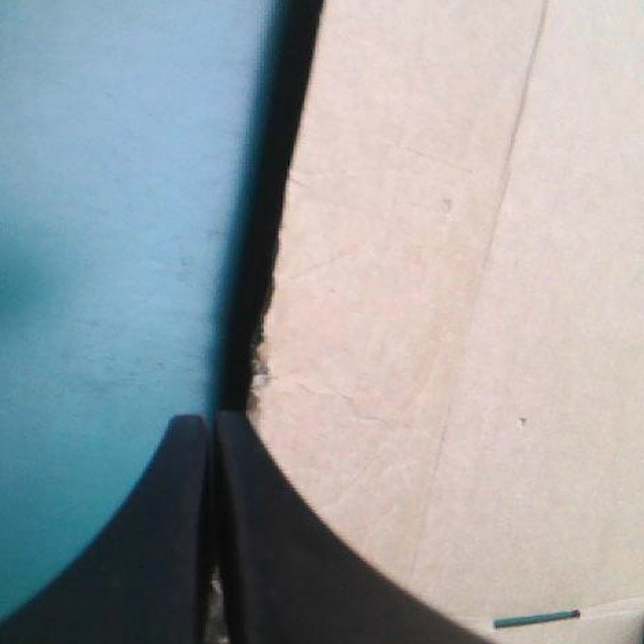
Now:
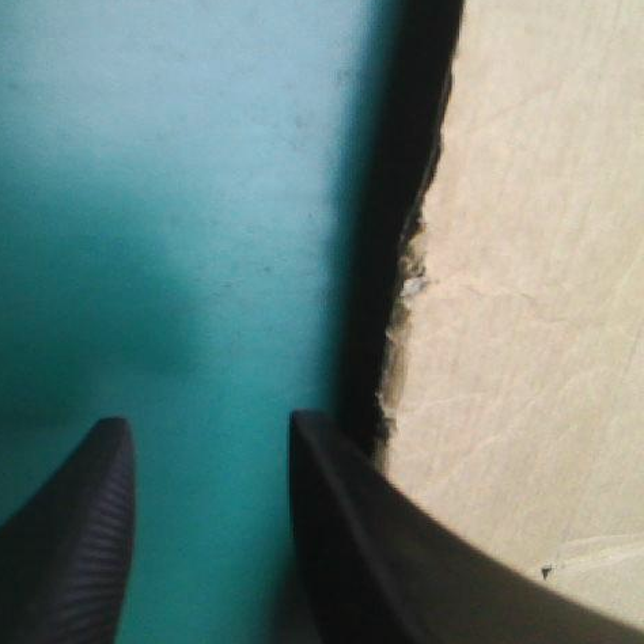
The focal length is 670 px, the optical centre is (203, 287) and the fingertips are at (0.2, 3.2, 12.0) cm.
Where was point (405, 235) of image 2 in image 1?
[254, 344]
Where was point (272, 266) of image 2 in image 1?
[164, 363]
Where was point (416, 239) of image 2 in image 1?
[261, 347]
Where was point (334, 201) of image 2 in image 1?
[209, 319]
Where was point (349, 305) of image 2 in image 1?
[219, 394]
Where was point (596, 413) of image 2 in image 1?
[413, 500]
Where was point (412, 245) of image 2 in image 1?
[258, 351]
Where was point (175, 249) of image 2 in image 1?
[94, 344]
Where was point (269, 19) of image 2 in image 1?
[162, 194]
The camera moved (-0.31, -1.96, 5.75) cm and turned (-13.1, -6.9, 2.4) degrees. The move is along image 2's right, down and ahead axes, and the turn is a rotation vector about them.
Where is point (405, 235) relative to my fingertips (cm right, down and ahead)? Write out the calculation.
In image 1: (254, 344)
Lens distortion: small
Without the rotation = (254, 344) rotated by (13.1, 6.9, -2.4) degrees = (336, 186)
Shift in x = 336 − 405 = -69 px
Pixels from centre = 336 − 203 = 133 px
Depth = (focal length × move right − pixels from centre × move ahead) / shift = (670 × (-0.31) − 133 × 5.75) / (-69) = (-207.7 − 764.75) / (-69) = -972.45 / (-69) = 14.1 cm
Right of the camera = (x − centre x) × depth / focal length = (405 − 203) × 14.1 / 670 = 4.3 cm
Down from the camera = (y − centre y) × depth / focal length = (235 − 287) × 14.1 / 670 = -1.1 cm
Offset = (right, down, depth) − fingertips = (4.3, -1.1, 14.1) − (0.2, 3.2, 12.0) = (4.1, -4.3, 2.1) cm
Between the fingers? no
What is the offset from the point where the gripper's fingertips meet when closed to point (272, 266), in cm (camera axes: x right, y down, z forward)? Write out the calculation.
In image 1: (164, 363)
Lens distortion: small
Without the rotation = (164, 363) rotated by (13.1, 6.9, -2.4) degrees = (245, 209)
Shift in y = 209 − 266 = -57 px
Pixels from centre = 209 − 287 = -78 px
Depth = (focal length × move down − pixels from centre × move ahead) / shift = (670 × (-1.96) − (-78) × 5.75) / (-57) = (-1313.2 − (-448.5)) / (-57) = -864.7 / (-57) = 15.2 cm
Right of the camera = (x − centre x) × depth / focal length = (272 − 203) × 15.2 / 670 = 1.6 cm
Down from the camera = (y − centre y) × depth / focal length = (266 − 287) × 15.2 / 670 = -0.5 cm
Offset = (right, down, depth) − fingertips = (1.6, -0.5, 15.2) − (0.2, 3.2, 12.0) = (1.4, -3.7, 3.2) cm
Between the fingers? no
